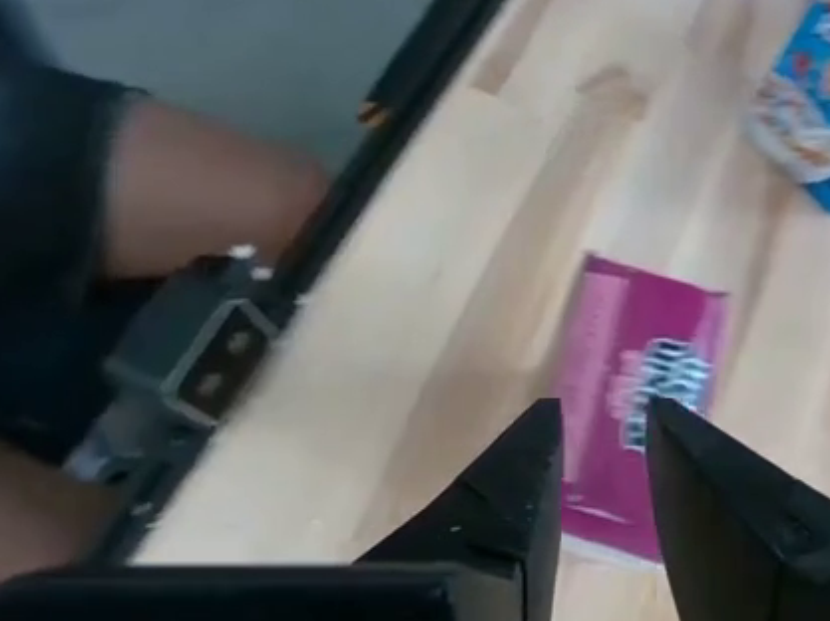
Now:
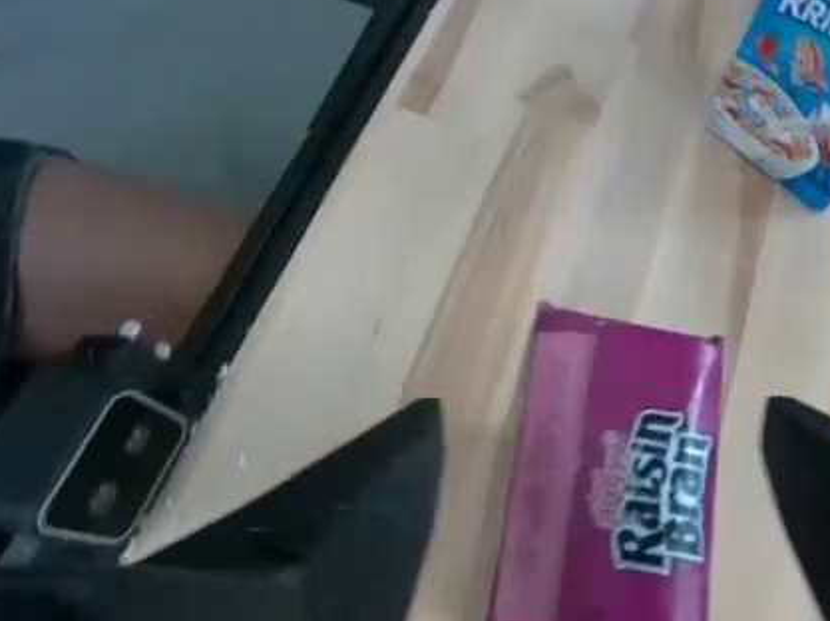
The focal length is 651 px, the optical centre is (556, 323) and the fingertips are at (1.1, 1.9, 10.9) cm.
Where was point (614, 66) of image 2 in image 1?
[665, 68]
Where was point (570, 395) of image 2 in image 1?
[604, 320]
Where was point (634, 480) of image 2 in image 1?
[644, 387]
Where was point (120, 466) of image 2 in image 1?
[223, 362]
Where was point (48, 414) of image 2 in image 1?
[179, 310]
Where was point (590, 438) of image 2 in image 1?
[614, 354]
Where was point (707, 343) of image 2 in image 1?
[715, 297]
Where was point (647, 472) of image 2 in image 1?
[655, 383]
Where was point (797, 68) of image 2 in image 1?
[825, 85]
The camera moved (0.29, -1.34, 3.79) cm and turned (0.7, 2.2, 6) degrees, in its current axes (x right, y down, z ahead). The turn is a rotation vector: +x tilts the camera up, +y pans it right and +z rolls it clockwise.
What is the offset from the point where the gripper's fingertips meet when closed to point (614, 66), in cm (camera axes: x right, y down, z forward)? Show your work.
In image 1: (665, 68)
Lens distortion: small
With the camera's turn undone = (665, 68) rotated by (-0.7, -2.2, -6) degrees = (613, 70)
Shift in y = 70 - 66 = 4 px, too small to triangulate
Estimated depth ≈ 32.2 cm
Right of the camera = (x - centre x) × depth / focal length = (614 - 556) × 32.2 / 651 = 2.9 cm
Down from the camera = (y - centre y) × depth / focal length = (66 - 323) × 32.2 / 651 = -12.7 cm
From the fingertips = (right, down, depth) - fingertips = (2.9, -12.7, 32.2) - (1.1, 1.9, 10.9) = (1.8, -14.6, 21.3) cm
If I closed now, would that point be between the fingertips? no
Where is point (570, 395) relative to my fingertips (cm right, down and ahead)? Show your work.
In image 1: (604, 320)
Lens distortion: small
With the camera's turn undone = (604, 320) rotated by (-0.7, -2.2, -6) degrees = (579, 324)
Shift in y = 324 - 395 = -71 px
Pixels from centre = 324 - 323 = 1 px
Depth = (focal length × move down - pixels from centre × move ahead) / shift = (651 × (-1.34) - 1 × 3.79) / (-71) = (-872.34 - 3.79) / (-71) = -876.13 / (-71) = 12.3 cm
Right of the camera = (x - centre x) × depth / focal length = (570 - 556) × 12.3 / 651 = 0.3 cm
Down from the camera = (y - centre y) × depth / focal length = (395 - 323) × 12.3 / 651 = 1.4 cm
From the fingertips = (right, down, depth) - fingertips = (0.3, 1.4, 12.3) - (1.1, 1.9, 10.9) = (-0.8, -0.5, 1.4) cm
If I closed now, would that point be between the fingertips? maybe
